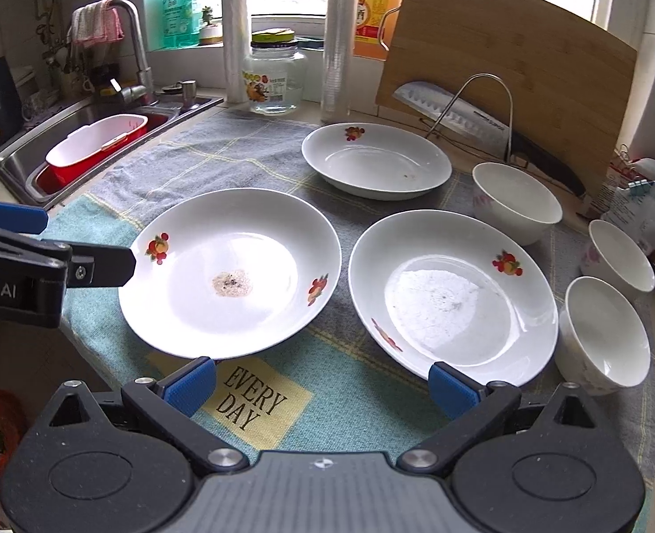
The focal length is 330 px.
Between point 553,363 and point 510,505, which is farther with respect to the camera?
point 553,363

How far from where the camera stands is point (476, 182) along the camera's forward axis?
309mm

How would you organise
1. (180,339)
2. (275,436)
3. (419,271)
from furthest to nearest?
(419,271)
(180,339)
(275,436)

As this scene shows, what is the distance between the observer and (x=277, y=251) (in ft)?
0.954

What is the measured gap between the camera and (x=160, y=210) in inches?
12.98

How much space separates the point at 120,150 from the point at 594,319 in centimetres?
66.5

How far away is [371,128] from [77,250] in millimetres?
420

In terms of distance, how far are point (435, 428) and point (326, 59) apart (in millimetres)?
512

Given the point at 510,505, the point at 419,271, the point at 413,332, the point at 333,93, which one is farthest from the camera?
the point at 333,93

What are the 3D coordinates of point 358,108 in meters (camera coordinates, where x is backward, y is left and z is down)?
(-0.564, -0.058, -0.295)

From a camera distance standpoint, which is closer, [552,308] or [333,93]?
[552,308]

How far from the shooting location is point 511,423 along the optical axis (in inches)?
2.93

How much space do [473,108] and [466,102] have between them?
1.2 cm

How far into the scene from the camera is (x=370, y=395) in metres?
0.212

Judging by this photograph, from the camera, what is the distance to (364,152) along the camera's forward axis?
43.2 centimetres

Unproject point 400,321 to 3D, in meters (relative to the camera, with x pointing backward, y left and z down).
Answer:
(-0.250, -0.057, 0.042)

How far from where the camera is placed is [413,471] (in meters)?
0.051

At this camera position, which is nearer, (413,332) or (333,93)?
(413,332)

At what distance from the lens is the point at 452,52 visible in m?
0.368

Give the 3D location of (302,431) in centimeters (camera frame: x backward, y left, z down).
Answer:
(-19.2, 1.6, 10.5)

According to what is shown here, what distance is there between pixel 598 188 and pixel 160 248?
21.43 inches

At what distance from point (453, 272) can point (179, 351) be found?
236 millimetres

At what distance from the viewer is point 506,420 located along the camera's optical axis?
72 mm
